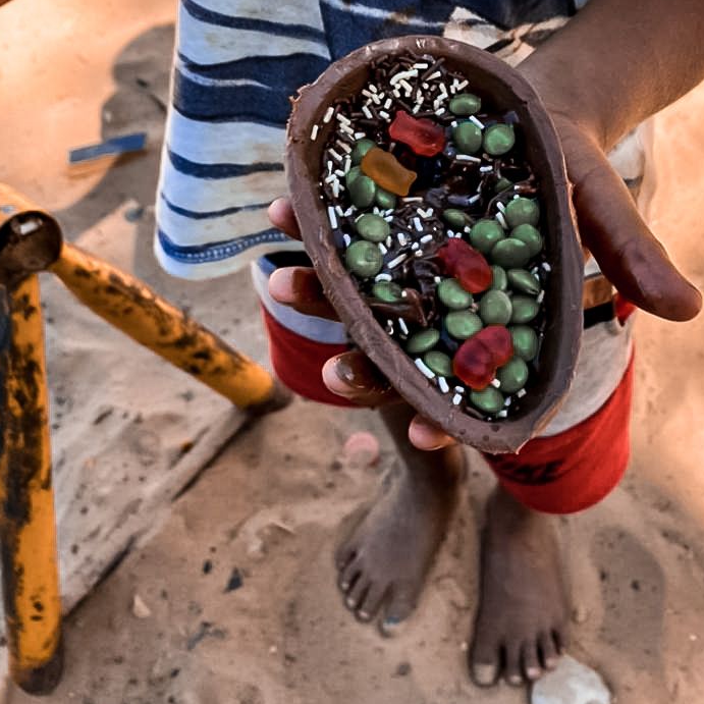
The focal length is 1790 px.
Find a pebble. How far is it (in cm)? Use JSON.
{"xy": [571, 694], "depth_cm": 104.9}
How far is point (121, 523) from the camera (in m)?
1.114
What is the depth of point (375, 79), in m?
0.746
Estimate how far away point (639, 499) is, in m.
1.135
